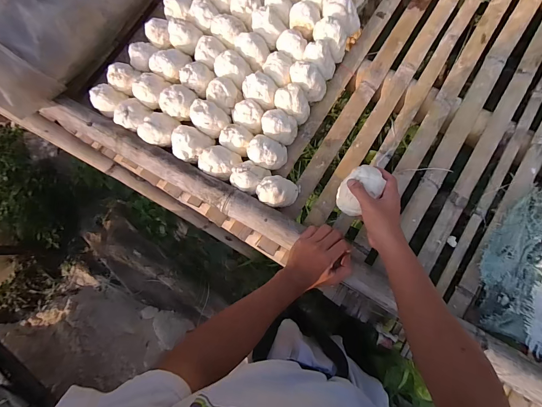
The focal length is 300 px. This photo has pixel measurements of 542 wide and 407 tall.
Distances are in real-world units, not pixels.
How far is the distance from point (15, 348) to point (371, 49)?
1.707 meters

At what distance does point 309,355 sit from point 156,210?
0.962 meters

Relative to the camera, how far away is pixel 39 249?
51.53 inches

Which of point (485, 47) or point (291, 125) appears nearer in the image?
point (291, 125)

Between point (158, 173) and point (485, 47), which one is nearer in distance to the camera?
point (158, 173)

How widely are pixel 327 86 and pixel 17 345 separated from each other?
5.252 ft

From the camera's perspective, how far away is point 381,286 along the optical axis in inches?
22.32

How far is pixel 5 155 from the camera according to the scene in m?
1.328

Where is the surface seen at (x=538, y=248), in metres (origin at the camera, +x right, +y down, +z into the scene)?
(0.551, 0.093, 0.628)

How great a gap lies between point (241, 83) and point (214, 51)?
0.098 meters

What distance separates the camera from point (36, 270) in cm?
132.9

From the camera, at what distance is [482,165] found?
0.685 m

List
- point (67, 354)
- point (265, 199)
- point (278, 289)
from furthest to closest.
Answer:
point (67, 354)
point (265, 199)
point (278, 289)

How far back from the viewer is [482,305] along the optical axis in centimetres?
61.2

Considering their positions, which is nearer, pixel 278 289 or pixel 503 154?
pixel 278 289

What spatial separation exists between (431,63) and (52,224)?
4.913 ft

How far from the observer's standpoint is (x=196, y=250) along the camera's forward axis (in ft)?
4.377

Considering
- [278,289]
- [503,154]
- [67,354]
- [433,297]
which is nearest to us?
[433,297]

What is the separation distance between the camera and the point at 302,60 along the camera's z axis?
67.7cm

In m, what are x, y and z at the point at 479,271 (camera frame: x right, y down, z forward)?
(0.416, 0.135, 0.607)

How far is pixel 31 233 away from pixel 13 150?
1.387 feet

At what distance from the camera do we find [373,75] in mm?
738

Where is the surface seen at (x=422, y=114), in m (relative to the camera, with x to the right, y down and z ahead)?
(0.354, -0.207, 0.708)
